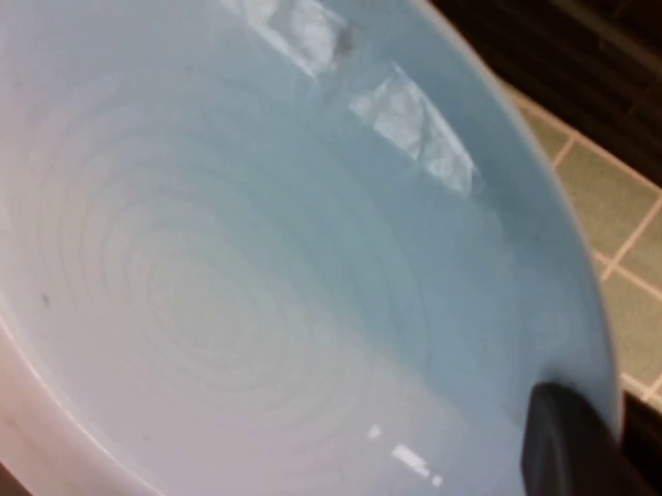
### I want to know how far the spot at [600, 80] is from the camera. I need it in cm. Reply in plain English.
From where the picture was taken, the spot at [600, 80] is about 28.4 cm away.

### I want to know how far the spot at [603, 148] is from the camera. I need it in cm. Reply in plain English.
From where the picture was taken, the spot at [603, 148] is about 29.8 cm away.

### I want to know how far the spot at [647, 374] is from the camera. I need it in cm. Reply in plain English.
From where the picture was taken, the spot at [647, 374] is about 30.7 cm away.

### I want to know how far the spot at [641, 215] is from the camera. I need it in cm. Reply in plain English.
From where the picture was taken, the spot at [641, 215] is about 30.0 cm away.

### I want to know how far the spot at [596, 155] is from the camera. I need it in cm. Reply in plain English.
From where the picture was taken, the spot at [596, 155] is about 30.0 cm away.

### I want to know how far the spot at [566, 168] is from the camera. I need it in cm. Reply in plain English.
From where the picture was taken, the spot at [566, 168] is about 30.4 cm away.

